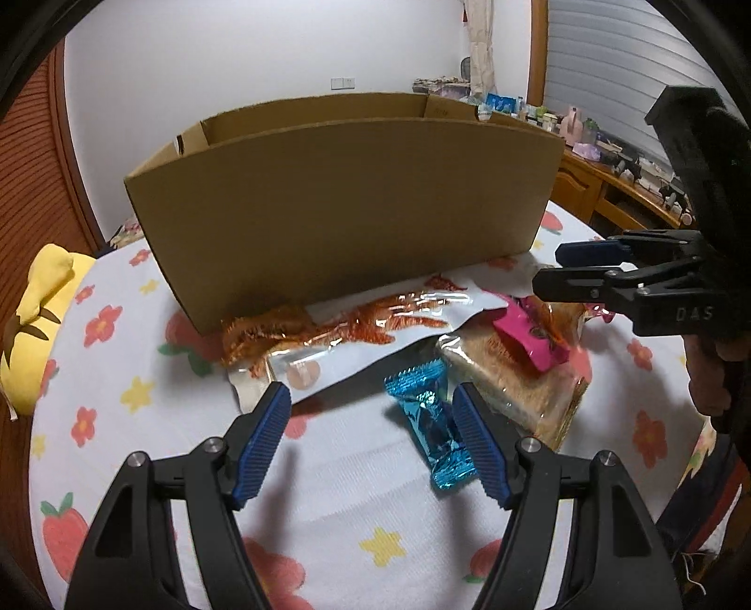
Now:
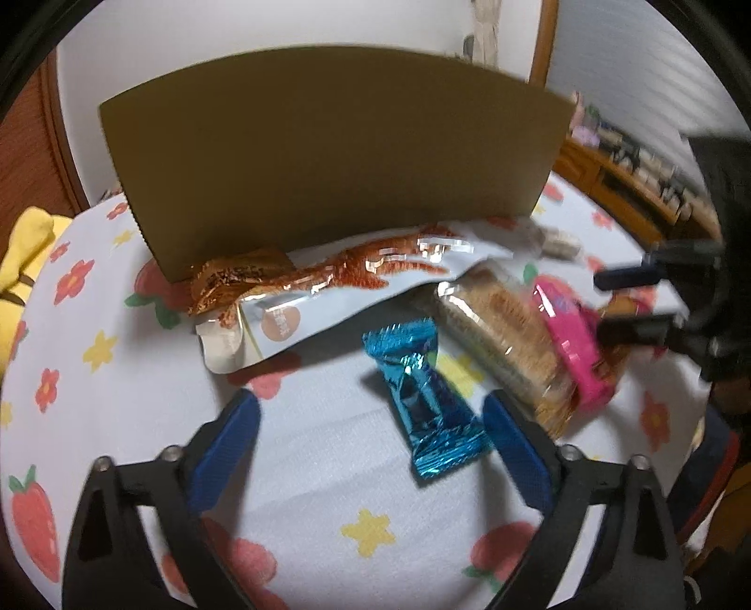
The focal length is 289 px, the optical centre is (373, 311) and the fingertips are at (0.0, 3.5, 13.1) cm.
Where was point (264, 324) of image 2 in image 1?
[289, 375]
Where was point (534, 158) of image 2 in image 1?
[529, 200]
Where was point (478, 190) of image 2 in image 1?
[476, 238]
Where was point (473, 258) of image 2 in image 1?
[470, 311]
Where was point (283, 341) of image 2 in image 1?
[306, 390]
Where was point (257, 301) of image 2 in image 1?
[283, 356]
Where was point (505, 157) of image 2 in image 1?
[500, 203]
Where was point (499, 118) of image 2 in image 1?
[492, 168]
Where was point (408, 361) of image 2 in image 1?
[422, 397]
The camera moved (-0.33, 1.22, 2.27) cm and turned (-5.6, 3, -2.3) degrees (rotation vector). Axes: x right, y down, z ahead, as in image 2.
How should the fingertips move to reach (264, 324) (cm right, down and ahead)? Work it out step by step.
Match in image 1: (289, 375)
Lens distortion: too large to triangulate
Estimated depth ~ 12.3 cm
Right of the camera ~ -4.9 cm
Down from the camera ~ 0.6 cm
Offset = (right, down, depth) - fingertips = (-4.9, 0.6, 12.3) - (0.0, 3.5, 13.1) = (-4.9, -2.9, -0.8) cm
Between the fingers? no
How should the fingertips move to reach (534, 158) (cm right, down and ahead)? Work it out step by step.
Match in image 1: (529, 200)
Lens distortion: too large to triangulate
Estimated depth ~ 17.5 cm
Right of the camera ~ 12.5 cm
Down from the camera ~ -11.8 cm
Offset = (right, down, depth) - fingertips = (12.5, -11.8, 17.5) - (0.0, 3.5, 13.1) = (12.5, -15.3, 4.4) cm
Between the fingers? no
